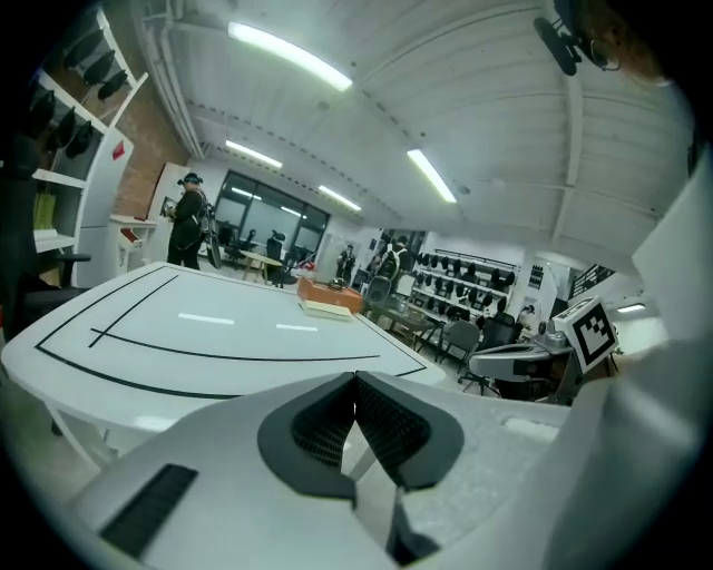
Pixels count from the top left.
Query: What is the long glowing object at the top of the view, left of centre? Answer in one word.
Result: Light
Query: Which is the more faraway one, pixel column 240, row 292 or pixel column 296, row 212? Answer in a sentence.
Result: The farther one is pixel column 296, row 212.
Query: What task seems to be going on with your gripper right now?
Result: No clear task is visible; your gripper is closed and empty, facing a white table marked with black lines.
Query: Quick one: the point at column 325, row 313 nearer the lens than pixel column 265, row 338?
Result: no
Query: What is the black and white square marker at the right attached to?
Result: A white box-shaped object
